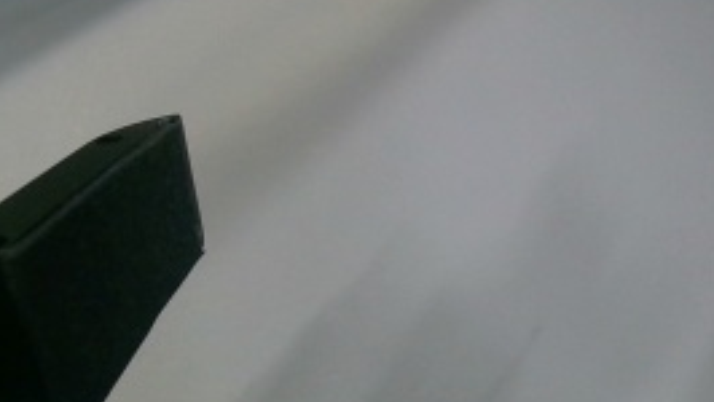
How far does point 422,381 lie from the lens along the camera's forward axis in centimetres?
13.0

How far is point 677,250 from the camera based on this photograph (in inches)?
5.53

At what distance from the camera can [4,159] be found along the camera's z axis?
0.552ft

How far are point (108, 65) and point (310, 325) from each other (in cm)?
10.5

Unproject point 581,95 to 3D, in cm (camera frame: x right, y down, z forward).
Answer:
(6.8, -3.2, 16.7)

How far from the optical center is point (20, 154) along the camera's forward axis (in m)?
0.169

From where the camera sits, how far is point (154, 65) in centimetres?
18.3

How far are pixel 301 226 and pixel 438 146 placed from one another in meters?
0.044

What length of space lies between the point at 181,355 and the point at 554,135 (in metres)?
0.111

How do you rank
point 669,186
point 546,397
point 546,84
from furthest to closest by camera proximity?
point 546,84, point 669,186, point 546,397

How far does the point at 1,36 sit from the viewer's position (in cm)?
19.2

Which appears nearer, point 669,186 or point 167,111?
point 669,186

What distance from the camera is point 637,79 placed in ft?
0.552

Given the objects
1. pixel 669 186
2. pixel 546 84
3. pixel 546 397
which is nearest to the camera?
pixel 546 397

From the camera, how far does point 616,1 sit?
185 mm

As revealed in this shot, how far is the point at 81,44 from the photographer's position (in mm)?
189

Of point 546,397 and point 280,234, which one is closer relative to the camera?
point 546,397

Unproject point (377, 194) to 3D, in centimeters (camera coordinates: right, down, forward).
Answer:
(0.6, -0.2, 15.5)

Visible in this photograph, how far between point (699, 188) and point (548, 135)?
0.142ft

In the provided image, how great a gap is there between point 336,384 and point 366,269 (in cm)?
2.8

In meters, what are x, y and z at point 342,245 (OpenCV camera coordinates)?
(-0.003, 0.011, 0.148)

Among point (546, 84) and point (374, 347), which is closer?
point (374, 347)

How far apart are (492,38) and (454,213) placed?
6.6 centimetres
